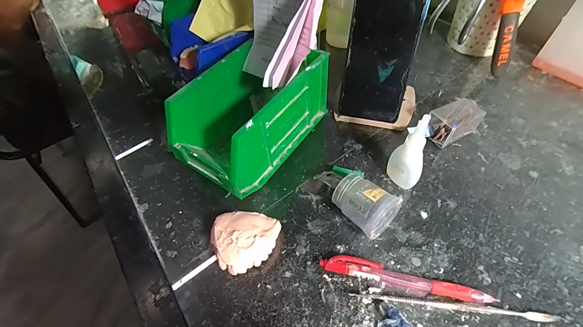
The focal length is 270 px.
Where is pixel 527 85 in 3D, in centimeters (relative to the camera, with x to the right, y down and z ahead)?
(31.9, -10.5, 36.8)

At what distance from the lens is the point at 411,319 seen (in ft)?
0.713

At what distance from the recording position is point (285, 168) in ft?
1.031

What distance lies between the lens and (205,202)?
0.974ft

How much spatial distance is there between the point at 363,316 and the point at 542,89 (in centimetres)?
38.1

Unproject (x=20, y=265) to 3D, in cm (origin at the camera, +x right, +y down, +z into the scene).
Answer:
(-121.1, 45.6, 121.8)

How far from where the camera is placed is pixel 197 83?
28.2 cm

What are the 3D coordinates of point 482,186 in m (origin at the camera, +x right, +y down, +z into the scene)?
(0.199, 0.024, 0.285)

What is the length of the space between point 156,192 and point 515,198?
1.250 ft

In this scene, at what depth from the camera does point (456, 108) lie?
1.030 feet

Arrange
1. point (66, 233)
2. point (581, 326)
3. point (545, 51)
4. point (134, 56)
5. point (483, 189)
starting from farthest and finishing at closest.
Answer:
point (66, 233) > point (134, 56) > point (545, 51) > point (483, 189) > point (581, 326)

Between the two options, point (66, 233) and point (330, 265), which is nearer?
point (330, 265)

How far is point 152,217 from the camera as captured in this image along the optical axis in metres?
0.293

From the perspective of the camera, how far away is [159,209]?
29.8cm

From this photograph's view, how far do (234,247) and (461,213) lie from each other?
221 millimetres

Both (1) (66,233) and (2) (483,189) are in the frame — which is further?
(1) (66,233)

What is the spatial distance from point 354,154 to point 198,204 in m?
0.186

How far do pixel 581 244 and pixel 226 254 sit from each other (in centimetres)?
31.2

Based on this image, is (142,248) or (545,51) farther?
(545,51)

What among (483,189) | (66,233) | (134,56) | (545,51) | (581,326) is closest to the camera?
(581,326)

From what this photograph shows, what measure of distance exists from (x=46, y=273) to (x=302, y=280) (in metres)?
1.470

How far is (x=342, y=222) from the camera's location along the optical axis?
27.2 centimetres

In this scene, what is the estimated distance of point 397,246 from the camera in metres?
0.253
